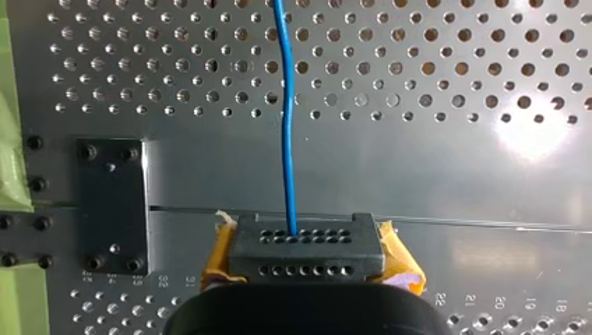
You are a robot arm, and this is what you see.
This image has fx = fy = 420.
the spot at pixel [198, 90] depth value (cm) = 28.3
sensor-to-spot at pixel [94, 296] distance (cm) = 32.2
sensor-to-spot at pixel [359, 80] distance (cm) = 27.1
